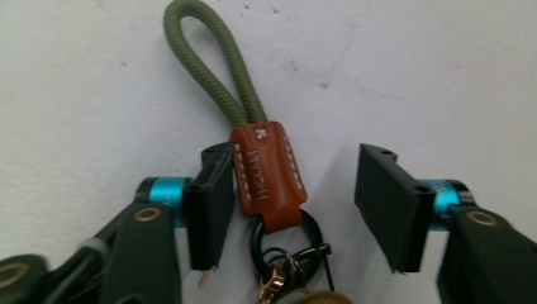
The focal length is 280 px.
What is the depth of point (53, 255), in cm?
10.2
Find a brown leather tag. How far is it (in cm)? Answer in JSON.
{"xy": [271, 186], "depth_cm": 9.7}
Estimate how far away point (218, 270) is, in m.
0.103
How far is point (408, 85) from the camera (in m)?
0.128
